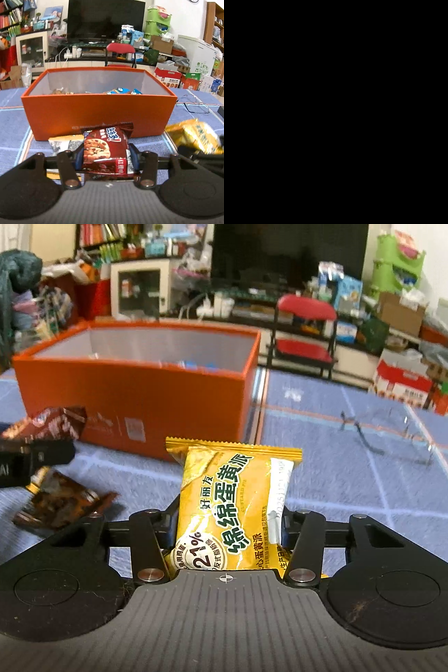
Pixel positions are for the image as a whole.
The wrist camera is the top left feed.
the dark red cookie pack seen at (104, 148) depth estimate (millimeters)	127
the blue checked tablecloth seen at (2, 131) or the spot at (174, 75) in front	blue checked tablecloth seen at (2, 131)
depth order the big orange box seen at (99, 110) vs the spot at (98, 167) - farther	big orange box seen at (99, 110)
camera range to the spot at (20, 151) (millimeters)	201
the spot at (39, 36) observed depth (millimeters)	1183
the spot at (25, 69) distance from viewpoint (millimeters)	1203
